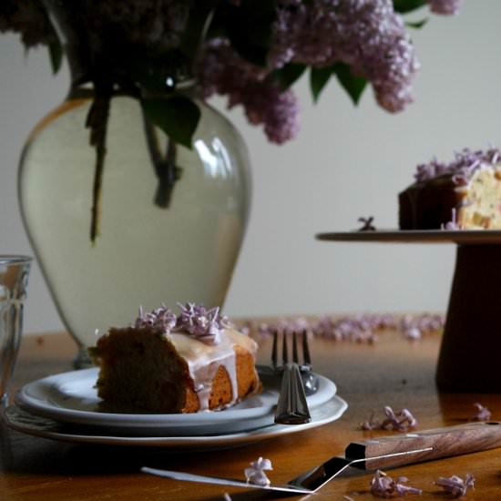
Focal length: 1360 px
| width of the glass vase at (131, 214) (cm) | 18 |
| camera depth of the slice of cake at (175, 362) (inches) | 34 |
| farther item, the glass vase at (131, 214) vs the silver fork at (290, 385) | glass vase |
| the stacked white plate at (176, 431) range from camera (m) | 0.78 |
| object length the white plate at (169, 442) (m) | 0.19 |
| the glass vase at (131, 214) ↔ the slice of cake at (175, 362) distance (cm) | 28 |
